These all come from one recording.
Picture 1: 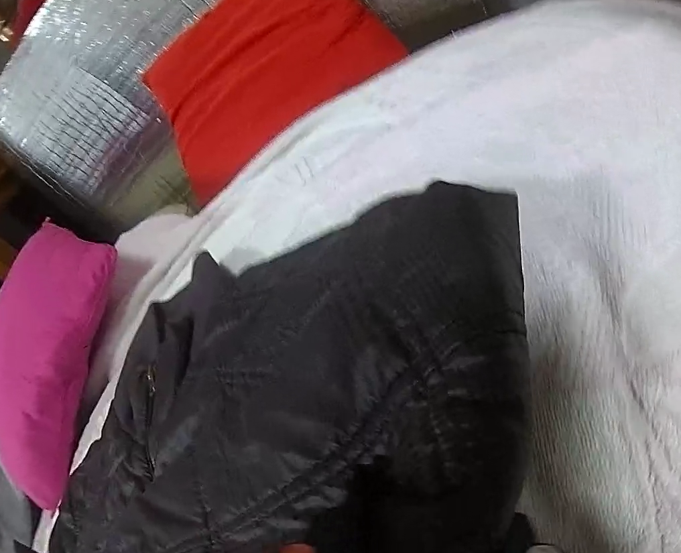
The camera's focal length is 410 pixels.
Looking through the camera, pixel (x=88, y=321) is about 417 millimetres away.
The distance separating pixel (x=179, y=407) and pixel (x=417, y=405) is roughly 185 millimetres.
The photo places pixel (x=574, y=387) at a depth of 116 millimetres.
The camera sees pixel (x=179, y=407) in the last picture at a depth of 239 millimetres.
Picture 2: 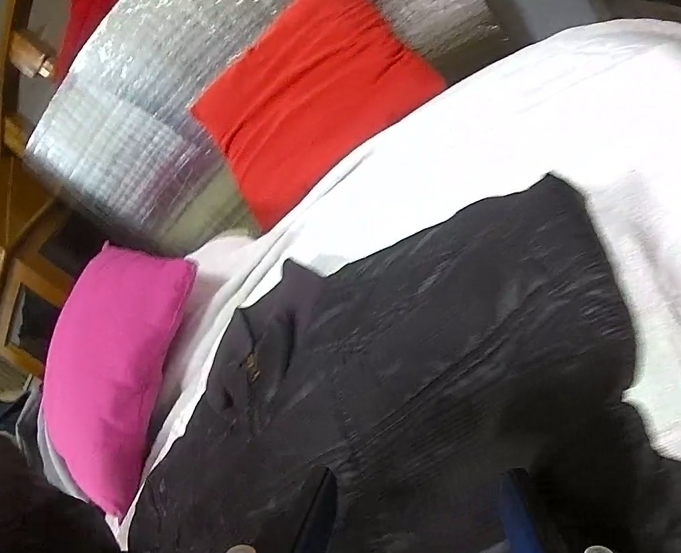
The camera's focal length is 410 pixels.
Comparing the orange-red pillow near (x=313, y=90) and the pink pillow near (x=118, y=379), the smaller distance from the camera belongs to the pink pillow.
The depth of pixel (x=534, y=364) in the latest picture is 146 millimetres.
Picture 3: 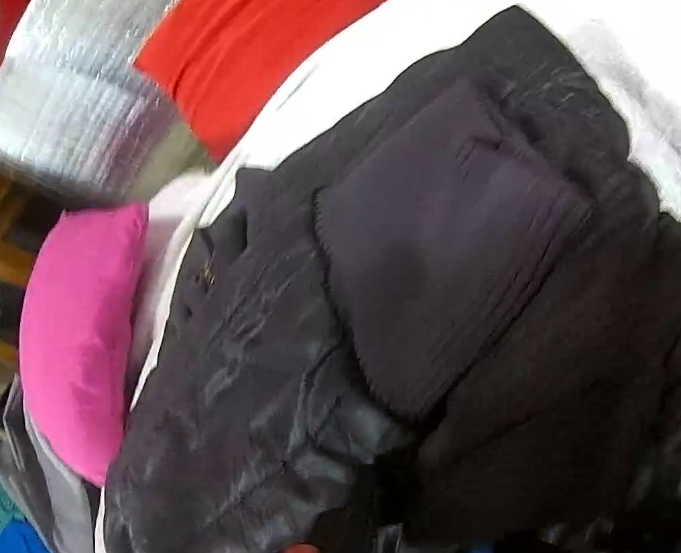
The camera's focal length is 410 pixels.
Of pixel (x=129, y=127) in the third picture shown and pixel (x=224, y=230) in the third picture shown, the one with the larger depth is pixel (x=129, y=127) in the third picture shown.
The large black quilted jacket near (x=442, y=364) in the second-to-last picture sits 190 millimetres from the camera.
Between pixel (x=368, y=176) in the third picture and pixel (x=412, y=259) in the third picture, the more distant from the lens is pixel (x=368, y=176) in the third picture.
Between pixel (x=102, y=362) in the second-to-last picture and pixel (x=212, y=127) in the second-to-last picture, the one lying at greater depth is pixel (x=212, y=127) in the second-to-last picture.
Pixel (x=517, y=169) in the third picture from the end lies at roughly 201 millimetres from the camera.
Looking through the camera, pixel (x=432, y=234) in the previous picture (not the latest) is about 271 millimetres away.
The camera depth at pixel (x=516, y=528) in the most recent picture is 80 millimetres.
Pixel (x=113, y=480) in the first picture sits 264 millimetres from the camera.
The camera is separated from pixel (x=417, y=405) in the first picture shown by 108 millimetres.
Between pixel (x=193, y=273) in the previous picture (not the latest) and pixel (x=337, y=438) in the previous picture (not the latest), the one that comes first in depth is pixel (x=337, y=438) in the previous picture (not the latest).
